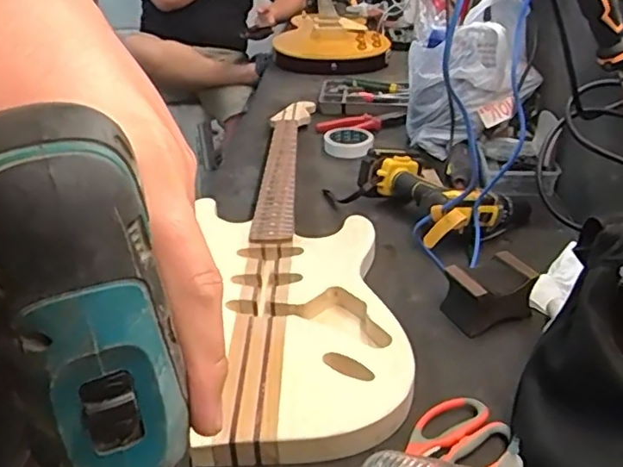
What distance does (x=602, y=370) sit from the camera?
17.70 inches

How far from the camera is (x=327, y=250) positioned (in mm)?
770

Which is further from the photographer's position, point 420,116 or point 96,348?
point 420,116

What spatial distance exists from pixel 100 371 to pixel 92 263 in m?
0.033

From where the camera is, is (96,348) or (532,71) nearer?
(96,348)

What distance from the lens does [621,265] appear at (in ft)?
1.501

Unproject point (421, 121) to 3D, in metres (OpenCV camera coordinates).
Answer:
(0.207, -0.209, 1.100)

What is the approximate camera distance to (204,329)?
20.4 centimetres

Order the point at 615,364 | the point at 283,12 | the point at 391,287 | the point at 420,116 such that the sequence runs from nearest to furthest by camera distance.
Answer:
1. the point at 615,364
2. the point at 391,287
3. the point at 420,116
4. the point at 283,12

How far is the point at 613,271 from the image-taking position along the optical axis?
458mm

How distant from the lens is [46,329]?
0.158 meters

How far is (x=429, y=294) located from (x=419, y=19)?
0.553 meters

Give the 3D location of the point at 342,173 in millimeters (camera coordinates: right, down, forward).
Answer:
(56, -107, 1055)

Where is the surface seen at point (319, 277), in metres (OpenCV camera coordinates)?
(0.010, 0.053, 0.728)

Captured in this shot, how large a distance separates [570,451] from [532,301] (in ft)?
0.893

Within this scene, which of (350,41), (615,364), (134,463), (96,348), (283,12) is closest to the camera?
(96,348)

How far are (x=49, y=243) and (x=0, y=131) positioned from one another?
30mm

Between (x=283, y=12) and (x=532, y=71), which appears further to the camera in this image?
(x=283, y=12)

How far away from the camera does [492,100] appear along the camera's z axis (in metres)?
0.985

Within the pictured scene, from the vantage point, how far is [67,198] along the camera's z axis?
15.0 cm

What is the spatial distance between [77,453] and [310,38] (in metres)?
1.777

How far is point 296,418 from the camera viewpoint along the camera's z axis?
0.532 metres
